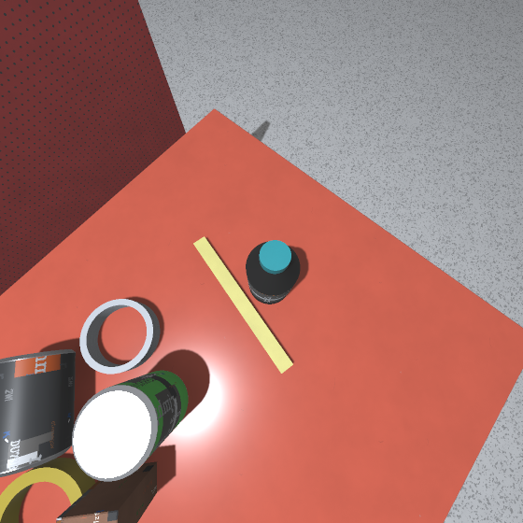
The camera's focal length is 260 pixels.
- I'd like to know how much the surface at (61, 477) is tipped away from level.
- 1°
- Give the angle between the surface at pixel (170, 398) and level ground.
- 90°
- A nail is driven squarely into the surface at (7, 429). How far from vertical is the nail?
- 7°
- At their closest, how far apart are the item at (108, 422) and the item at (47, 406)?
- 5 cm
